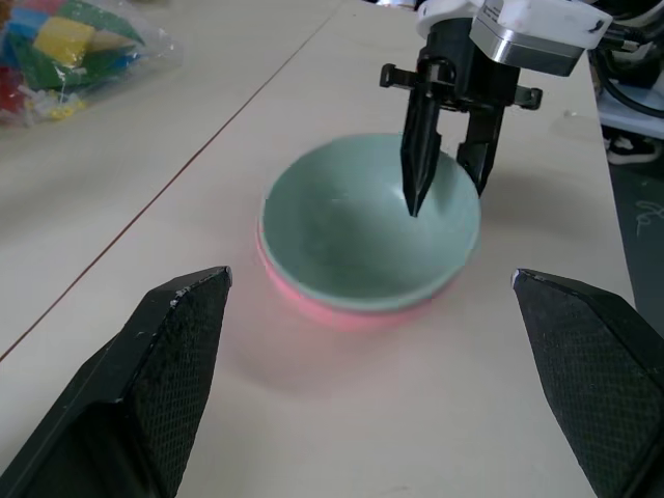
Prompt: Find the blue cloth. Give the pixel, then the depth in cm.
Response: There isn't a blue cloth in this view.

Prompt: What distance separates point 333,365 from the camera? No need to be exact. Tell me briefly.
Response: Close to 23 centimetres.

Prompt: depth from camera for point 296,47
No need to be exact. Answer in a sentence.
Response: Its depth is about 52 centimetres.

